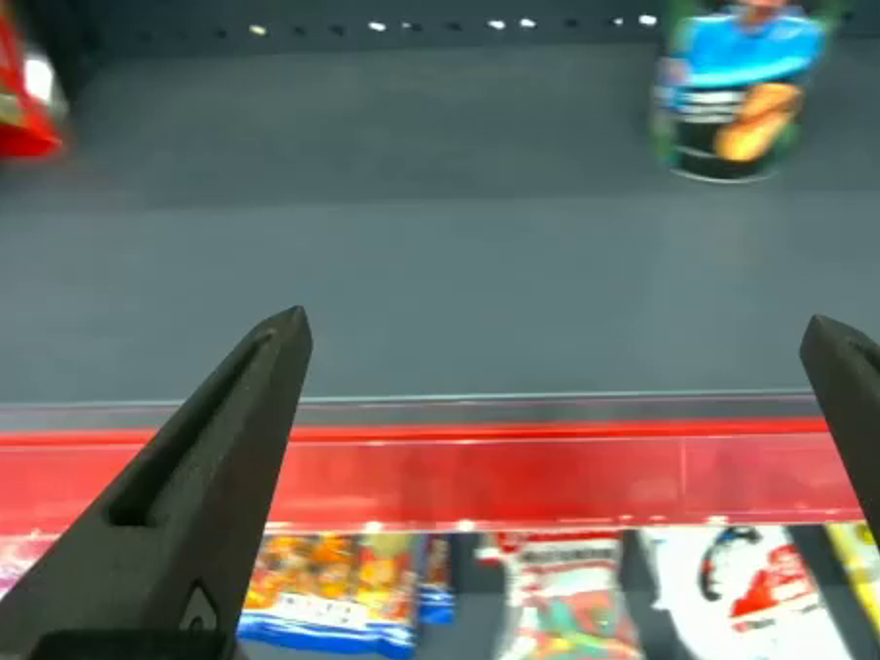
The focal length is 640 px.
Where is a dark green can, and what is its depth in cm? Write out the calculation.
Location: (736, 88)
Endpoints: (655, 91), (801, 91)
Apparent size = 801 - 655 = 146 px
Actual size: about 5.5 cm
Depth = focal length * actual size / apparent size = 640 * 5.5 / 146 = 24.1 cm
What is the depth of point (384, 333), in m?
0.206
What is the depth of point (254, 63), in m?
0.339
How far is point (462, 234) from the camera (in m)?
0.237
